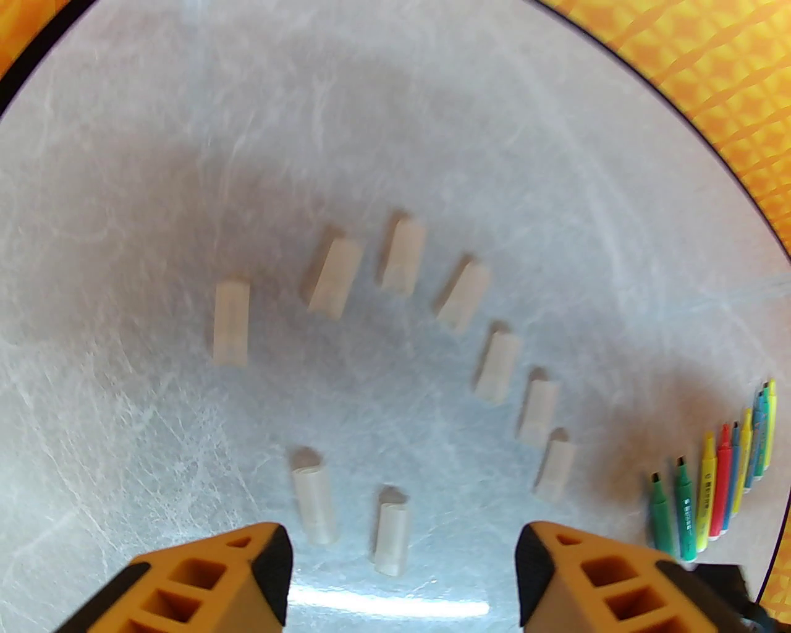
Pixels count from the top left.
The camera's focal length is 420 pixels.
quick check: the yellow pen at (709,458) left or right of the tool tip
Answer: With respect to the fingers, the yellow pen at (709,458) is located on the right.
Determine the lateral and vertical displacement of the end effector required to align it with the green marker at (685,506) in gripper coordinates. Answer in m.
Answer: Aligning the claw with the green marker at (685,506) in the gripper's own frame takes 0.256 m right and 0.167 m down.
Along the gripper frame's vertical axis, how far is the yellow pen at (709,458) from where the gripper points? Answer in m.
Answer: The gripper's vertical error to the yellow pen at (709,458), expressed in its own frame, is 0.144 m down.
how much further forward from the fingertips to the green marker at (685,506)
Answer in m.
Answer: The forward offset of the green marker at (685,506) from the gripper's fingertips along the gripper's axis is 0.091 m.
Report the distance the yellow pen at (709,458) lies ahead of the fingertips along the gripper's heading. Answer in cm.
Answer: The gripper's remaining advance to be level with the yellow pen at (709,458) is 12.0 cm.
